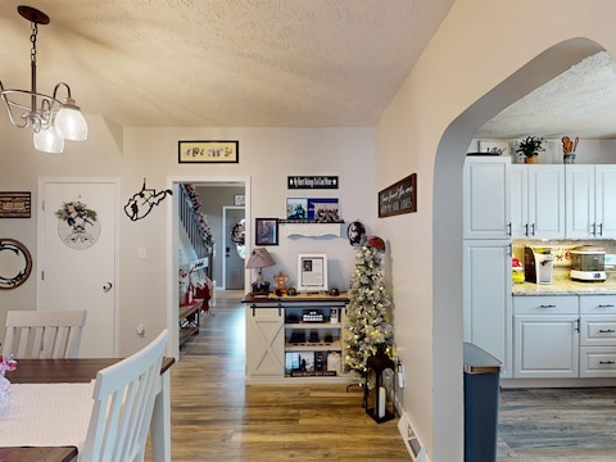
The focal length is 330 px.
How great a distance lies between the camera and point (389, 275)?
2.93 metres

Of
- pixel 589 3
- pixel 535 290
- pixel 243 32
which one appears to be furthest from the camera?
pixel 535 290

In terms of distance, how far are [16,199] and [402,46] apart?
4.16 m

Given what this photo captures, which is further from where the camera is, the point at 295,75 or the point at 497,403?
the point at 295,75

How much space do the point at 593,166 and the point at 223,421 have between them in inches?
162

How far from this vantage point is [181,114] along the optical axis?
316 cm

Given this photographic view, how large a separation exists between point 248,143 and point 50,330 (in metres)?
2.37

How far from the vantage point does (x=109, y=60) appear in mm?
2152

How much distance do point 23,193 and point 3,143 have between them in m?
0.54

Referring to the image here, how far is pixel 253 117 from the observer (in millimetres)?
3206

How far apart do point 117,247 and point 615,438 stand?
4643 mm

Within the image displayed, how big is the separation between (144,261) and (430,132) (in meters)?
3.12

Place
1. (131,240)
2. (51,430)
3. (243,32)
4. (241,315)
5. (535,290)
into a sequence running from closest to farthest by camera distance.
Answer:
(51,430), (243,32), (535,290), (131,240), (241,315)

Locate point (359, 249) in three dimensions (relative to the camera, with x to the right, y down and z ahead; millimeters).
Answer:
(460, 165, 2889)

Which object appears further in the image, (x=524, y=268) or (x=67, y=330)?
(x=524, y=268)

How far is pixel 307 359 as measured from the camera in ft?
10.9

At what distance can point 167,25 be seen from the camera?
1765mm

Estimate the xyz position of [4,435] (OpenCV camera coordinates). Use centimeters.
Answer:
(-105, 71, 114)

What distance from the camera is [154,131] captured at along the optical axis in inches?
140

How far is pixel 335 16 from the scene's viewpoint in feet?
5.55

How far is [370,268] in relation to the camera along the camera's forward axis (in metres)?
2.79

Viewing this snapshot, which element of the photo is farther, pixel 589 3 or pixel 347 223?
pixel 347 223

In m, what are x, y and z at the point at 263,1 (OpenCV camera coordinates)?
(-0.21, -1.11, 1.59)
